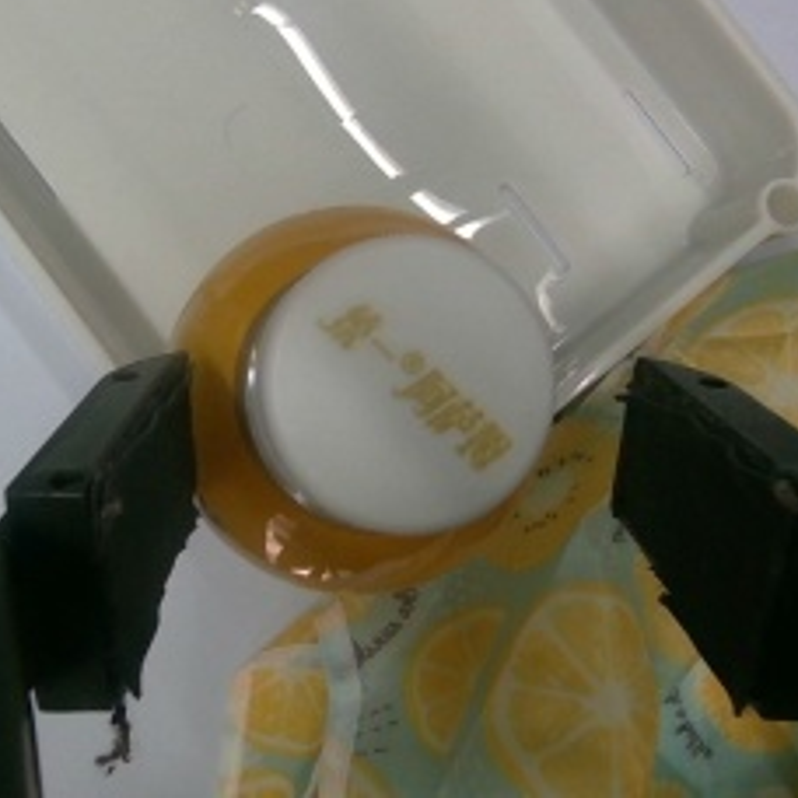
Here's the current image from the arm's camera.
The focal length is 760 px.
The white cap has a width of 0.041 m.
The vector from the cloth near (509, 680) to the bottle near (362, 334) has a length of 0.098 m.
